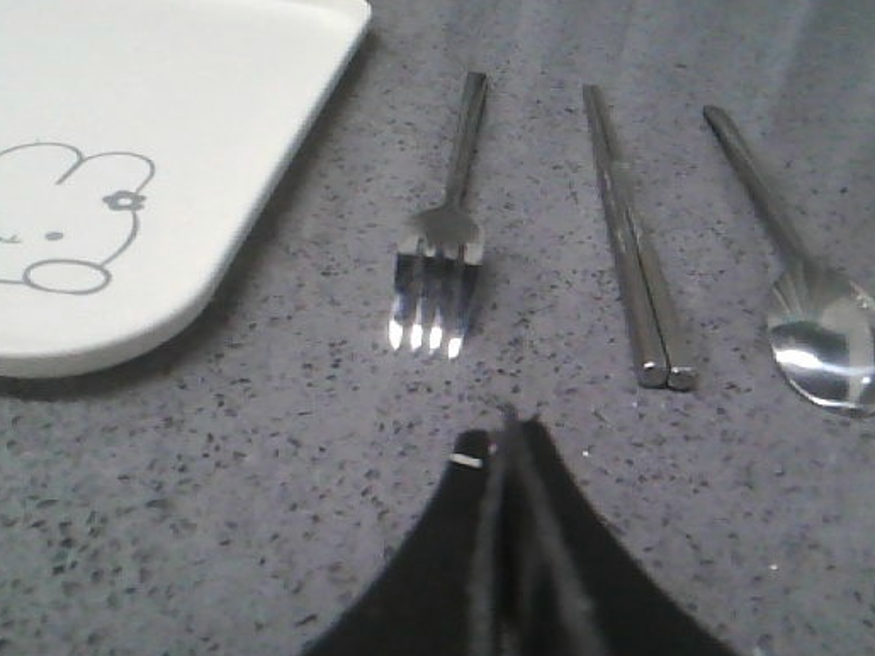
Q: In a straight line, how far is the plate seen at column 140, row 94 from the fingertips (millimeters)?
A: about 241 mm
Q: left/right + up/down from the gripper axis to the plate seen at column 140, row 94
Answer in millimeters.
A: left 129 mm / up 22 mm
